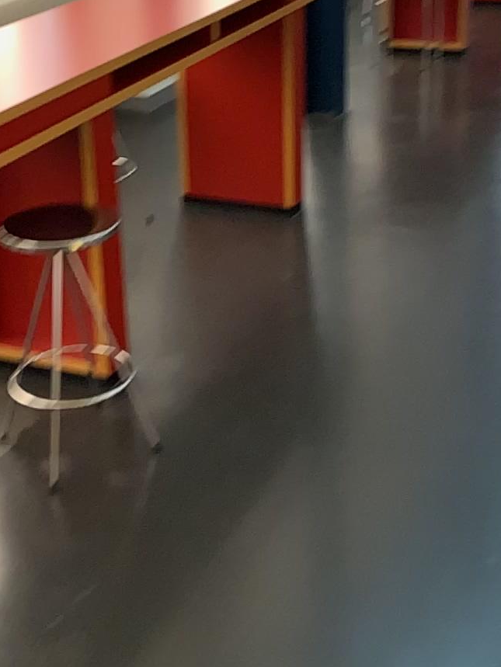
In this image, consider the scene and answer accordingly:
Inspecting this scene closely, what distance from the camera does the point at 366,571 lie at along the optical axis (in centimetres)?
261

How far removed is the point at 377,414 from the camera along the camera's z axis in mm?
3190

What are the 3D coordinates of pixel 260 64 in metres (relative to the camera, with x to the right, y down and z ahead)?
(0.04, -0.95, 4.34)

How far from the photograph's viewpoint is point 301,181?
4760 millimetres

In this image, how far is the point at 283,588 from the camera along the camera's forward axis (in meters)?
2.56

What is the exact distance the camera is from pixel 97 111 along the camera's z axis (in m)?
3.09

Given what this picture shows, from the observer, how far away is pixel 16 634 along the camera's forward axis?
2446 mm

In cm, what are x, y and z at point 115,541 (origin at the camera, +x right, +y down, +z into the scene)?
(-29, 45, 271)

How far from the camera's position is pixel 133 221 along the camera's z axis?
14.6 feet

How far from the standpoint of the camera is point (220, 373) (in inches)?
134

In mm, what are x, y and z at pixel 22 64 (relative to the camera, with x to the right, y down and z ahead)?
(-557, -655, 2957)

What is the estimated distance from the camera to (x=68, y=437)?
10.2 ft
